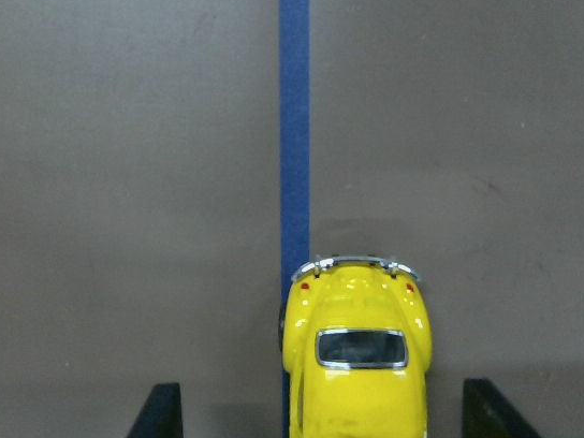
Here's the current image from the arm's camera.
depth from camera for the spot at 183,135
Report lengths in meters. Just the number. 0.171
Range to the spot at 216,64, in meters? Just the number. 0.169
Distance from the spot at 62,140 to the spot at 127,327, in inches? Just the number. 2.8
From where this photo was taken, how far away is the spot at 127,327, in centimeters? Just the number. 17.8
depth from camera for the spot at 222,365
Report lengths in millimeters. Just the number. 178
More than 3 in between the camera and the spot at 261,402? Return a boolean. True
